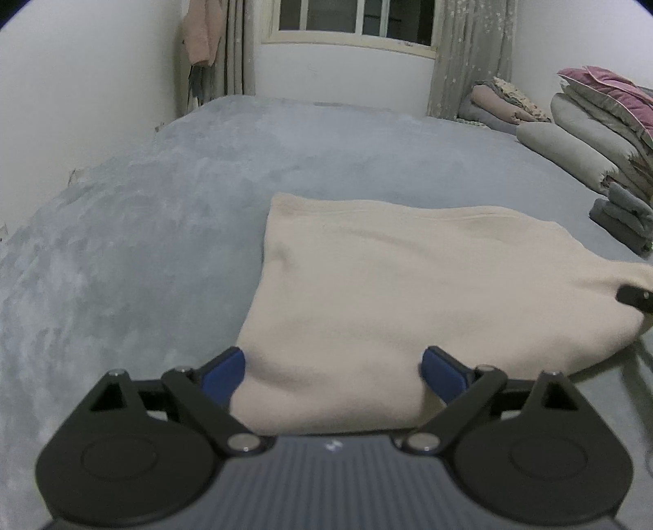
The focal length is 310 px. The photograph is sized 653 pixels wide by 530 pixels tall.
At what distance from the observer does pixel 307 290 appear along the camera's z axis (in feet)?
0.591

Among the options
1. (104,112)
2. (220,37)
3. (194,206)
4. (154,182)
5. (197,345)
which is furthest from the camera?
(220,37)

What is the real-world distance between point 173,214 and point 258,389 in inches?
9.19

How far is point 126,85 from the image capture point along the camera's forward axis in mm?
1152

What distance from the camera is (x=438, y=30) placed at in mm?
1731

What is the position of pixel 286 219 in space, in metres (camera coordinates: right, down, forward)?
(-0.043, -0.054, 0.265)

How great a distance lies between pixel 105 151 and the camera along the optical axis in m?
1.140

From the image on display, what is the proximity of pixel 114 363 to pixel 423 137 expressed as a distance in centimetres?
81.8

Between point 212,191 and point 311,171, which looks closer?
point 212,191

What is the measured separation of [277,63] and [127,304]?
94.63 inches

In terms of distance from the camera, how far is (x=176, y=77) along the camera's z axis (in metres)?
1.702

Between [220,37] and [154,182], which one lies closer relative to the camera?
[154,182]

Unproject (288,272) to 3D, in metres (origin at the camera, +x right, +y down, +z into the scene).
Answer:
(-0.031, -0.005, 0.205)

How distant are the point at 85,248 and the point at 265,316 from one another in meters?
0.218

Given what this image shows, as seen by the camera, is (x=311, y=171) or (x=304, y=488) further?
(x=311, y=171)

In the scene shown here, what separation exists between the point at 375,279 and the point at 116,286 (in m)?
0.195

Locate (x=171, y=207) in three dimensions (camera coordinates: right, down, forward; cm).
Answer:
(-18.1, -8.1, 29.6)

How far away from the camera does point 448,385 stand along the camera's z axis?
0.108 metres

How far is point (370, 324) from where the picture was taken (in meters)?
0.161

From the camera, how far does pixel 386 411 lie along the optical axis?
4.96 inches

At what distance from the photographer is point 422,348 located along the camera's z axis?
5.83 inches

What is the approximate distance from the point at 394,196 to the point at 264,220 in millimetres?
171

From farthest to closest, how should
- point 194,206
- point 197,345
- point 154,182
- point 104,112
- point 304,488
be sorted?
point 104,112 > point 154,182 > point 194,206 > point 197,345 > point 304,488
